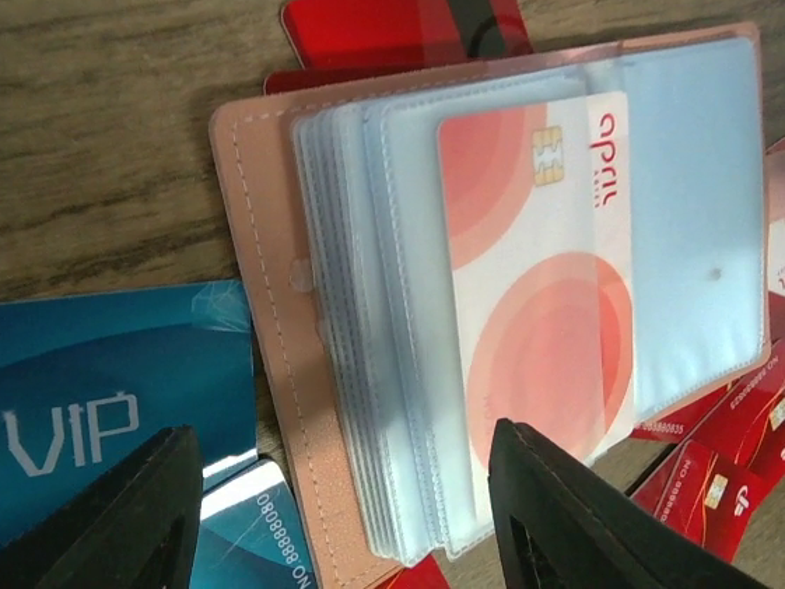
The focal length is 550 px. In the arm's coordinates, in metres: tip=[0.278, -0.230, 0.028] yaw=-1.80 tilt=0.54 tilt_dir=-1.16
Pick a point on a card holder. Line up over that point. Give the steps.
Card holder: at (251, 130)
Going straight down, the gripper lands at: (310, 422)
Gap right in the picture ≈ -0.010 m
Gap up in the picture ≈ 0.057 m
Picture right, in the arm's axes = (cos(yaw), sin(yaw)) = (cos(-1.80), sin(-1.80)) = (-0.227, -0.974)
Picture up, in the arm's axes = (-sin(yaw), cos(yaw)) = (0.974, -0.227)
Move = gap right * picture right + gap up * picture up = -0.010 * (-0.227, -0.974) + 0.057 * (0.974, -0.227) = (0.058, -0.003) m
Target = tip + move = (0.278, -0.230) + (0.058, -0.003) = (0.336, -0.233) m
Length of the move = sqrt(0.058^2 + (-0.003)^2) = 0.058 m
Lined up before the move (within 0.02 m)? 0.058 >= 0.02, so no
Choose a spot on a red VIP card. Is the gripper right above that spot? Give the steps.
Red VIP card: at (435, 4)
Going straight down, the gripper lands at: (310, 422)
Gap right in the picture ≈ 0.031 m
Gap up in the picture ≈ 0.084 m
Picture right, in the arm's axes = (cos(yaw), sin(yaw)) = (cos(-1.80), sin(-1.80)) = (-0.227, -0.974)
Picture up, in the arm's axes = (-sin(yaw), cos(yaw)) = (0.974, -0.227)
Move = gap right * picture right + gap up * picture up = 0.031 * (-0.227, -0.974) + 0.084 * (0.974, -0.227) = (0.075, -0.049) m
Target = tip + move = (0.278, -0.230) + (0.075, -0.049) = (0.353, -0.279) m
Length of the move = sqrt(0.075^2 + (-0.049)^2) = 0.090 m
Lined up (within 0.02 m)? 0.090 >= 0.02, so no
